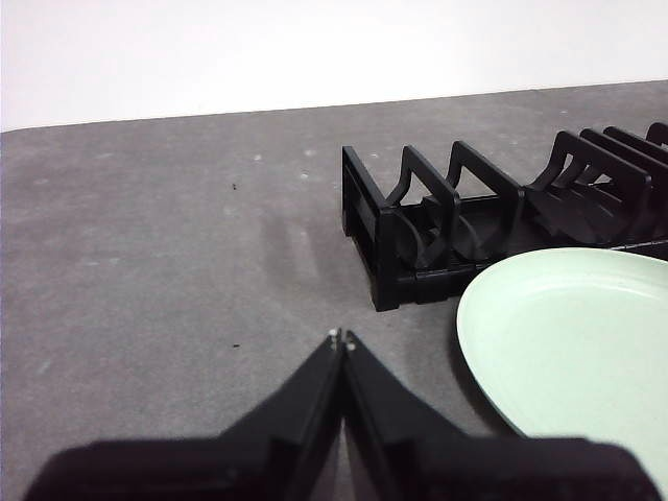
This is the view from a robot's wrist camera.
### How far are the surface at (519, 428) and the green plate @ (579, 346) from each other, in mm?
Approximately 97 mm.

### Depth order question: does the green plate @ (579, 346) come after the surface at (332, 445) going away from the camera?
Yes.

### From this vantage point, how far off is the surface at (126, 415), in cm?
Approximately 26 cm.

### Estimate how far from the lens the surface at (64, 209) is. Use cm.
Approximately 47 cm.

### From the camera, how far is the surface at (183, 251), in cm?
Approximately 40 cm.

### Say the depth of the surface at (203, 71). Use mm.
Approximately 704 mm.

